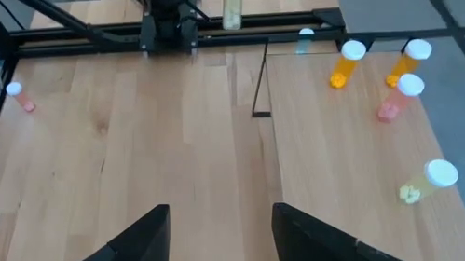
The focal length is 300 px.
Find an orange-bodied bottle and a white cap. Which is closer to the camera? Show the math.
Orange-bodied bottle: pixel (353, 50), depth: about 35.4 cm
White cap: pixel (441, 171), depth: about 27.7 cm
Depths: 27.7 < 35.4
Answer: white cap
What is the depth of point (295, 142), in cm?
37.0
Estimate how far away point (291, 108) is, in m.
0.394
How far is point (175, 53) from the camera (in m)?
0.663
